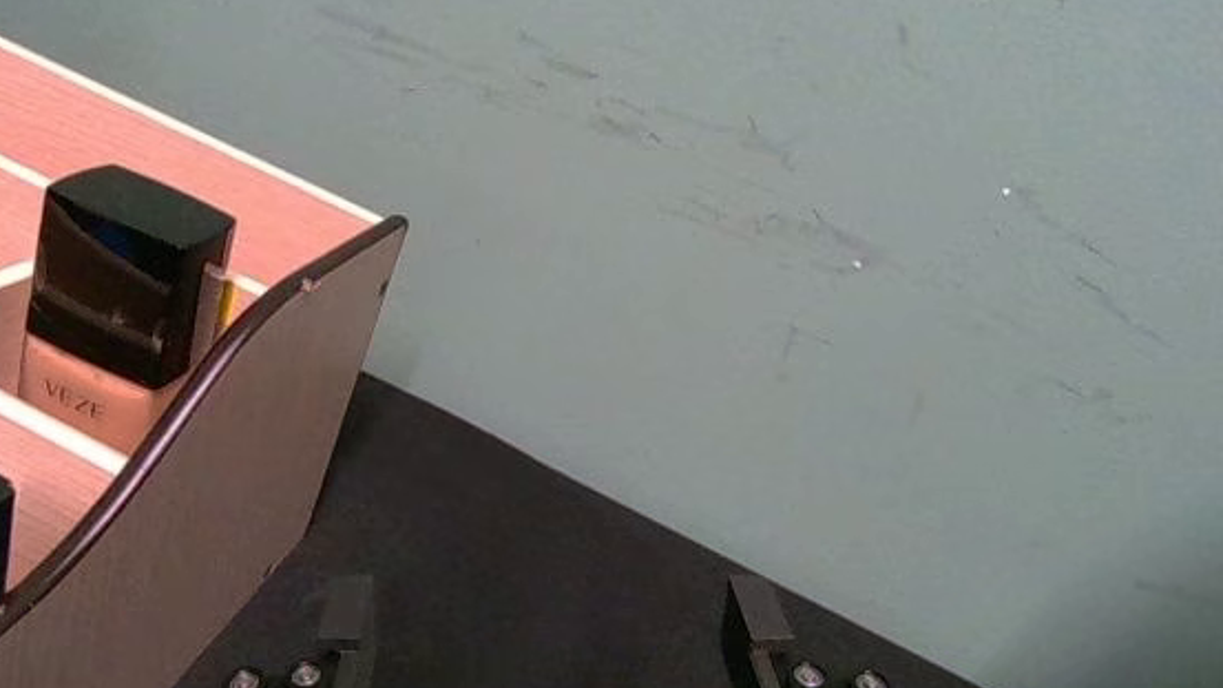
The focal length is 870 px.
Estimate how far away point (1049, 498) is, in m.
0.386
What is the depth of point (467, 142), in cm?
41.2
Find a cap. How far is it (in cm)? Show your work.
Location: (129, 244)
Endpoints: (109, 370), (145, 178)
Size in pixels = sqrt((145 - 109)^2 + (370 - 178)^2) = 195 px
Physical size ≈ 4.7 cm
Depth = focal length * physical size / size in pixels = 870 * 4.7 / 195 = 21.0 cm
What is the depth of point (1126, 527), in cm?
38.0
